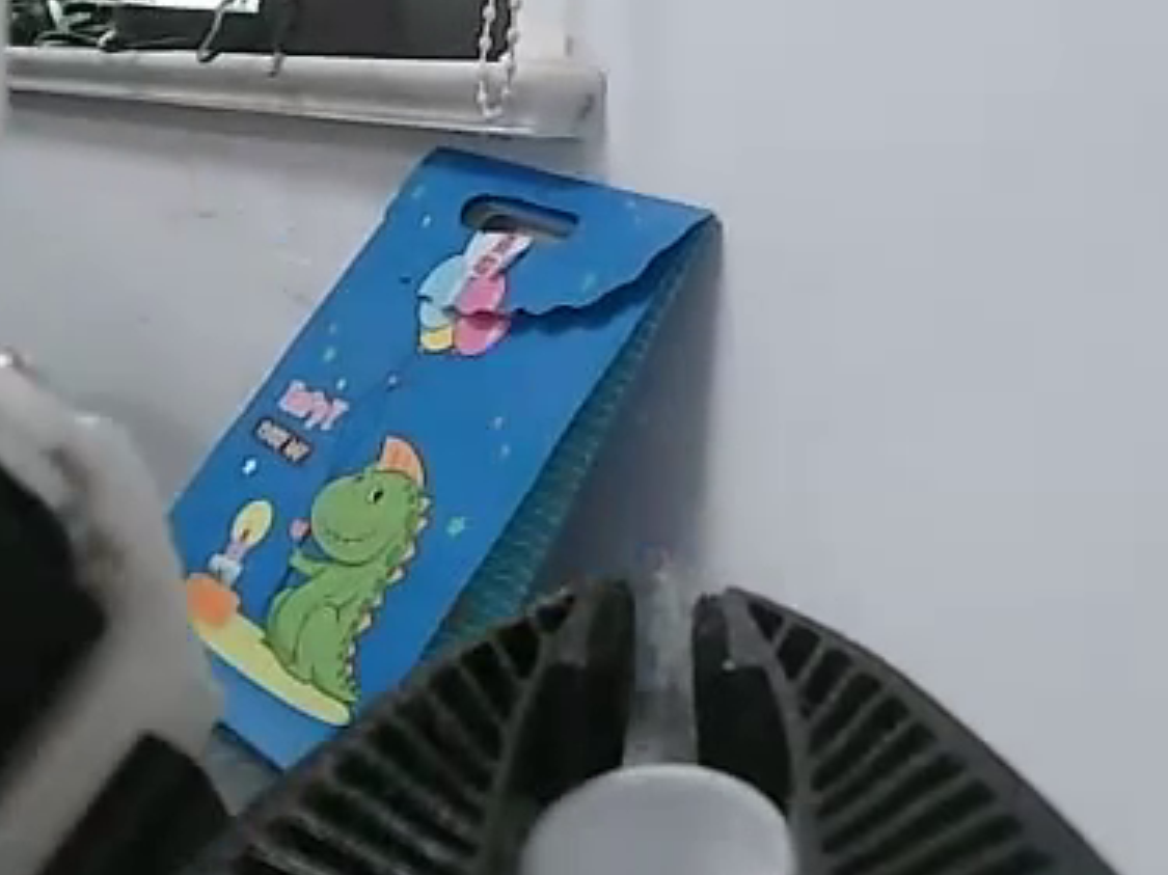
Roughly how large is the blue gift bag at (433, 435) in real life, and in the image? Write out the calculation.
Actual size ~ 26.3 cm
Opposite edges: (224, 725), (611, 190)
Size in pixels = sqrt((611 - 224)**2 + (725 - 190)**2) = 660 px
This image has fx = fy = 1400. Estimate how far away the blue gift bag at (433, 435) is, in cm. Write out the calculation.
Depth = focal length * actual size / size in pixels = 1400 * 26.3 / 660 = 55.8 cm
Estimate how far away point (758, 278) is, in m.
0.568
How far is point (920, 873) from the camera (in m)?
0.090
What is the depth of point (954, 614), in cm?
51.9
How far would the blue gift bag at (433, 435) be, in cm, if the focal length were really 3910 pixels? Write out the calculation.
Depth = focal length * actual size / size in pixels = 3910 * 26.3 / 660 = 155.8 cm
